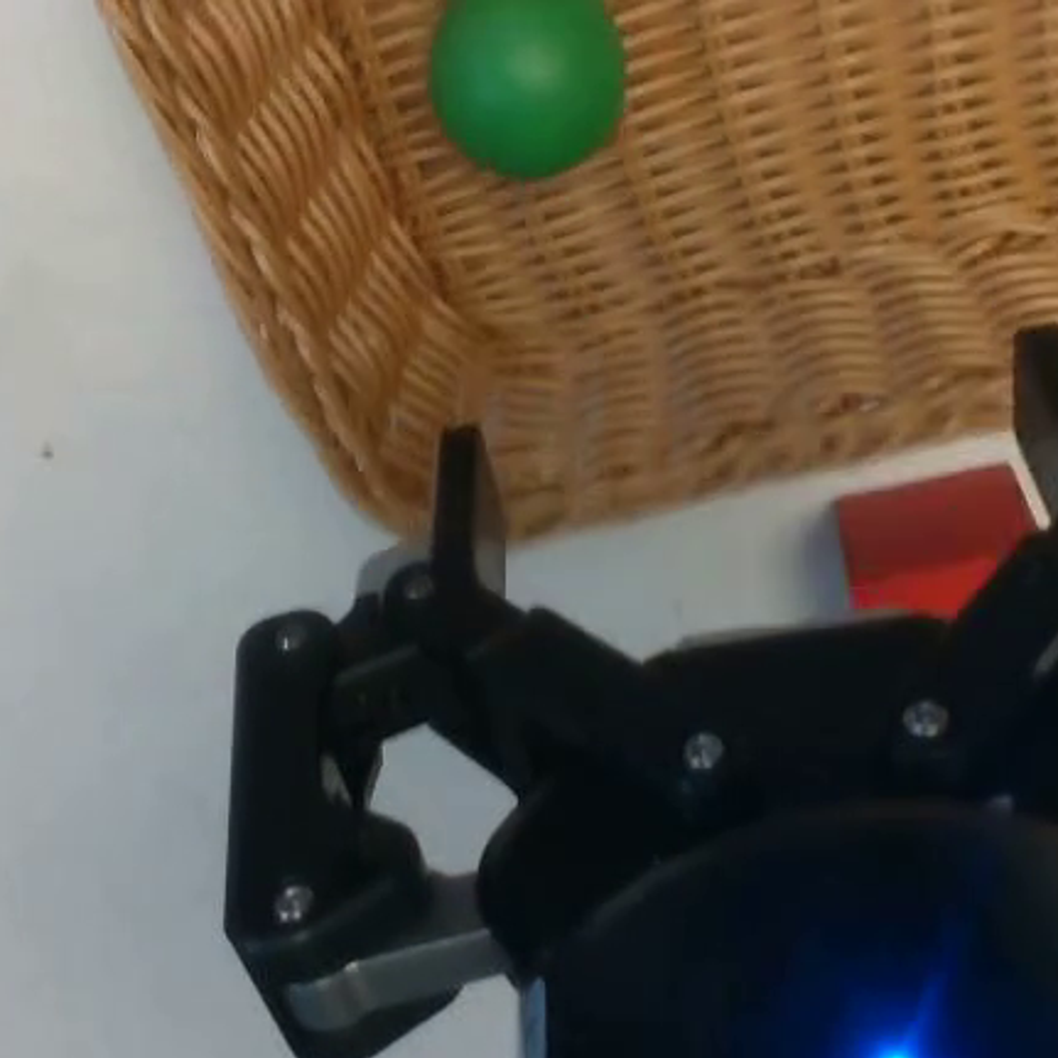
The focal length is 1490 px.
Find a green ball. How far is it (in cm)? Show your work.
Position in the image: (529, 82)
Opposite edges: (430, 90), (624, 90)
Apparent span = 624 - 430 = 194 px
Real span ≈ 4.2 cm
Distance from the camera = focal length * real span / apparent span = 1490 * 4.2 / 194 = 32.3 cm
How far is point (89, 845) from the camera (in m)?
0.513
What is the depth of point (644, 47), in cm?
34.5
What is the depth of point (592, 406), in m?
0.377
